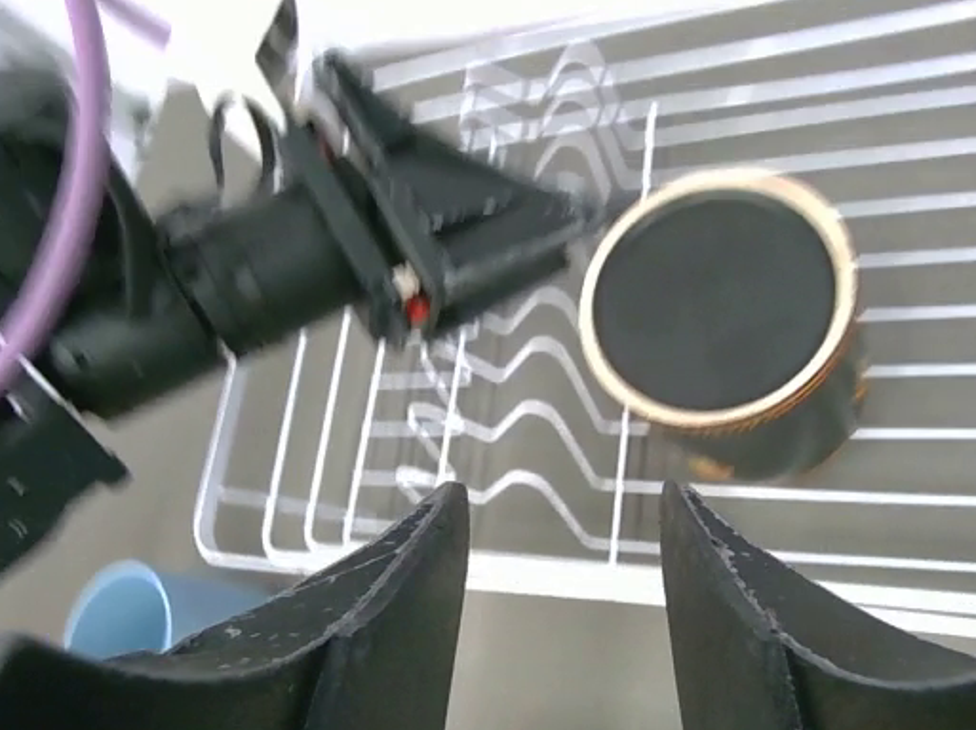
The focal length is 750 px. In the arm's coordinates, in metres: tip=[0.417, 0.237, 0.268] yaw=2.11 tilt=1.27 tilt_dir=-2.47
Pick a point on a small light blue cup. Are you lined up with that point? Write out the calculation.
Small light blue cup: at (136, 607)
Where the gripper would land if lowered vertically: (765, 605)
Offset right in the picture ~ -0.334 m
Offset up in the picture ~ 0.003 m
Picture right, in the arm's axes = (cos(yaw), sin(yaw)) = (cos(2.11), sin(2.11)) = (-0.513, 0.858)
Picture up, in the arm's axes = (-sin(yaw), cos(yaw)) = (-0.858, -0.513)
Move = offset right * picture right + offset up * picture up = -0.334 * (-0.513, 0.858) + 0.003 * (-0.858, -0.513) = (0.169, -0.288) m
New position = tip + move = (0.417, 0.237) + (0.169, -0.288) = (0.586, -0.051) m
Length of the move = sqrt(0.169**2 + (-0.288)**2) = 0.334 m
Lined up (within 0.02 m)? 0.334 >= 0.02, so no
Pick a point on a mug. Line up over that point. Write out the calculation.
Mug: at (720, 289)
Where the gripper would land if lowered vertically: (765, 605)
Offset right in the picture ~ 0.014 m, after correcting for the viewing angle (in raw pixels, the point is left of the landing spot)
Offset up in the picture ~ 0.101 m
Picture right, in the arm's axes = (cos(yaw), sin(yaw)) = (cos(2.11), sin(2.11)) = (-0.513, 0.858)
Picture up, in the arm's axes = (-sin(yaw), cos(yaw)) = (-0.858, -0.513)
Move = offset right * picture right + offset up * picture up = 0.014 * (-0.513, 0.858) + 0.101 * (-0.858, -0.513) = (-0.094, -0.040) m
New position = tip + move = (0.417, 0.237) + (-0.094, -0.040) = (0.323, 0.197) m
Length of the move = sqrt((-0.094)**2 + (-0.040)**2) = 0.102 m
Lined up before moving (within 0.02 m)? 0.102 >= 0.02, so no
